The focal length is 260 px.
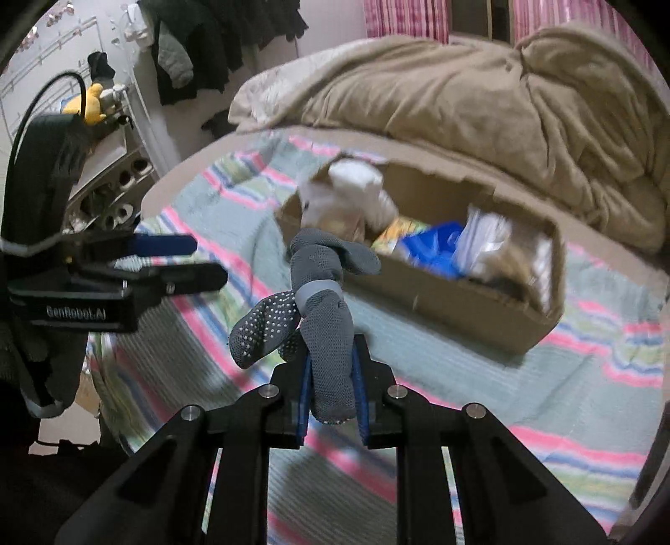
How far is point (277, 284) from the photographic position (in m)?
0.26

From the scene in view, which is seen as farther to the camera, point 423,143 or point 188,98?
point 188,98

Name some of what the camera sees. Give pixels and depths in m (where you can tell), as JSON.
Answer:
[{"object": "yellow toy", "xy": [94, 105]}, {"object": "open cardboard box", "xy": [452, 298], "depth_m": 0.170}, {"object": "striped blanket", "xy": [419, 361], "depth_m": 0.192}]

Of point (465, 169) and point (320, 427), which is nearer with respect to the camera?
point (320, 427)

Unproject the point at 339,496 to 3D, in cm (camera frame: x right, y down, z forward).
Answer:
(0.7, 17.3, 14.6)

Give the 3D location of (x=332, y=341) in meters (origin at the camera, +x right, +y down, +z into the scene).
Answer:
(0.001, 0.027, 0.104)

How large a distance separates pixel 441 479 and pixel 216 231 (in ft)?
1.17

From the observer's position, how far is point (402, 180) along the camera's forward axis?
25.9 centimetres

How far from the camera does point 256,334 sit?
0.11m

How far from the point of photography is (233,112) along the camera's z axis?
68.9cm

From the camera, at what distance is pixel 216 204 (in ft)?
1.22

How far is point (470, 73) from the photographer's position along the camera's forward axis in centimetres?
35.0

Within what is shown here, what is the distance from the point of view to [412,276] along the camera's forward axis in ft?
0.58

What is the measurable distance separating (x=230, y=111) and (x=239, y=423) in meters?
0.92

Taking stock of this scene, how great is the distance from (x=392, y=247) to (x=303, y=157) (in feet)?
0.93

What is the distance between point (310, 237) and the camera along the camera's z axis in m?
0.13

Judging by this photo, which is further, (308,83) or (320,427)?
(308,83)

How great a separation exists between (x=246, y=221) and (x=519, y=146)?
1.525 feet
